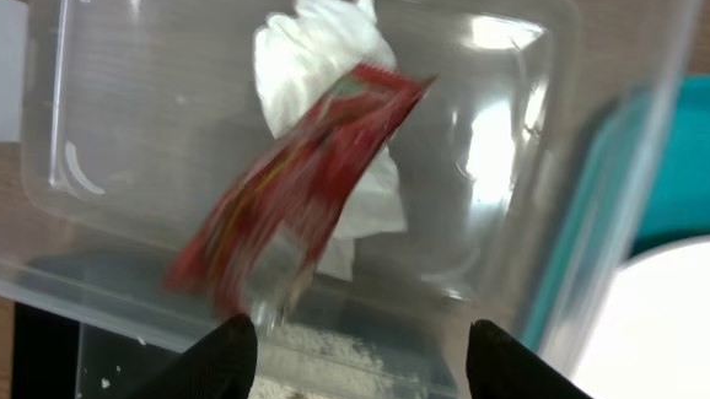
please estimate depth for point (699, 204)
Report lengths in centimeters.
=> 21.0 centimetres
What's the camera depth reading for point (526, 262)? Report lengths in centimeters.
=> 23.0 centimetres
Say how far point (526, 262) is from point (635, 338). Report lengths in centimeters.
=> 7.2 centimetres
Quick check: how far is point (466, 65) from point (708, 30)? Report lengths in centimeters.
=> 12.3 centimetres
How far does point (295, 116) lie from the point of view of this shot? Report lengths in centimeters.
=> 20.0 centimetres
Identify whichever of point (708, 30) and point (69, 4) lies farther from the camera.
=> Point (69, 4)
